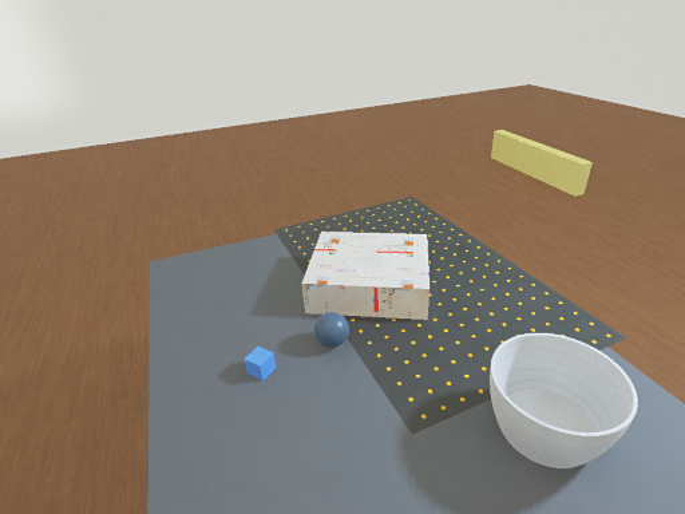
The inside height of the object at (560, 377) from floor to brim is 8.4 cm.
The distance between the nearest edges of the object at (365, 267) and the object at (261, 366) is 12.9 cm.
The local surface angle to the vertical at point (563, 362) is 10°.
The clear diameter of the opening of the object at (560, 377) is 15.0 cm.
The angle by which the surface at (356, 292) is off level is 88°.
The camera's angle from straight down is 58°.
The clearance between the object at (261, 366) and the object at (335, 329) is 7.3 cm.
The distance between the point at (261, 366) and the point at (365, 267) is 26.0 cm.
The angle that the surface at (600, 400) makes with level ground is 74°.
